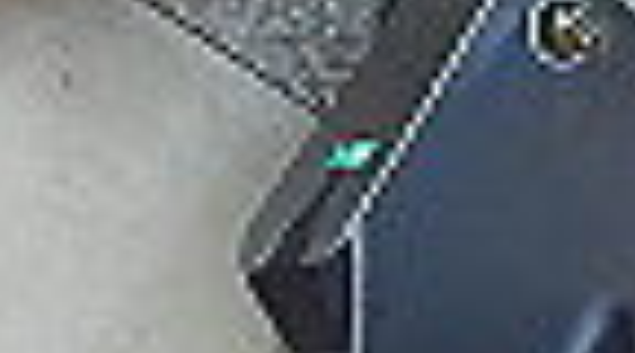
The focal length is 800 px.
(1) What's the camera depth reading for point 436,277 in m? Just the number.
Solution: 0.531
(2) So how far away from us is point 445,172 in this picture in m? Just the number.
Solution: 0.530
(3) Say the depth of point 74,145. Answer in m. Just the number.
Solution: 0.786
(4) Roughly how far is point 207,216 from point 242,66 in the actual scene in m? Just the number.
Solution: 0.151
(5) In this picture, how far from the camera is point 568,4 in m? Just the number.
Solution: 0.530
